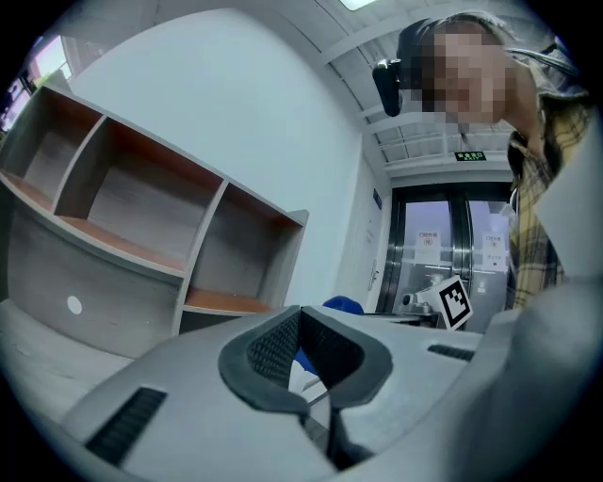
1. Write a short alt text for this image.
Fisheye view over a gripper of a room with an empty shelf, glass doors and a person in a plaid shirt.
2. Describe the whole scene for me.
A wide-angle view shows a gripper in the foreground, with a wooden shelf unit against a white wall on the left. A person in a plaid shirt, whose face is pixelated, leans in on the right. Behind them are dark-framed glass doors with papers stuck on them and a lit green sign above.
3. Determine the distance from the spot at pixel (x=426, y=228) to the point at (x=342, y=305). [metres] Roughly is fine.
2.2
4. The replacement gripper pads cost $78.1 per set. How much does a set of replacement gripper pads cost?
$78.1 per set
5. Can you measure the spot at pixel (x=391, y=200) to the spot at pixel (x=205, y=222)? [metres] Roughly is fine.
2.3
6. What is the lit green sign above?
The glass doors
